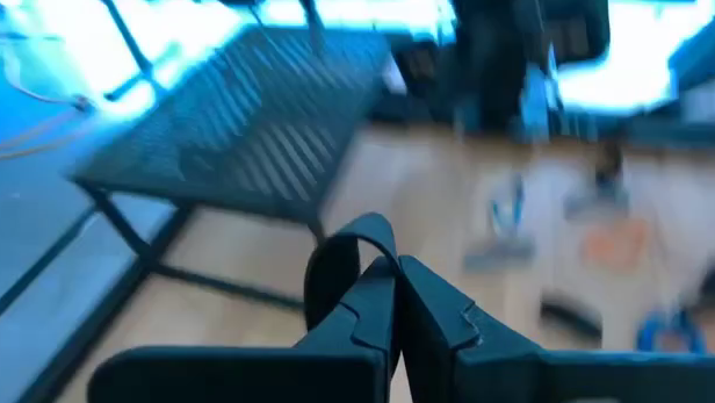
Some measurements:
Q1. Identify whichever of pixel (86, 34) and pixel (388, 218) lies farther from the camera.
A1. Pixel (86, 34)

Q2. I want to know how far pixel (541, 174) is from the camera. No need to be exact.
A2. ~19 inches

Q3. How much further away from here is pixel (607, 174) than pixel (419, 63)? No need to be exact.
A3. ~3 inches

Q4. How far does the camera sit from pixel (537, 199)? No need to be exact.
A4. ~18 inches

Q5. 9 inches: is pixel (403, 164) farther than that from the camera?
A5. Yes

